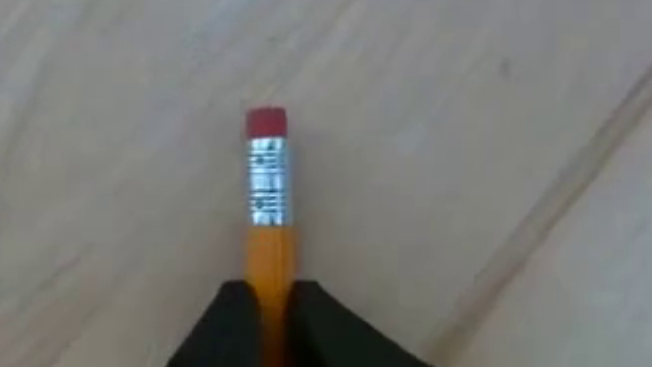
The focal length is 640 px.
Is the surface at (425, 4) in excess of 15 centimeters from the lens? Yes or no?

No

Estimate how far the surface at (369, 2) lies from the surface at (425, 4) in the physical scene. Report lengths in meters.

0.009 meters

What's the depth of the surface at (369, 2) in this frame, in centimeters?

10.9 centimeters

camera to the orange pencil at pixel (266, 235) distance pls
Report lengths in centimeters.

10.1 centimeters

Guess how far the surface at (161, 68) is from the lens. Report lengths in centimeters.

10.4 centimeters

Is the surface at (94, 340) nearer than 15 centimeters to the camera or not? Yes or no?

Yes

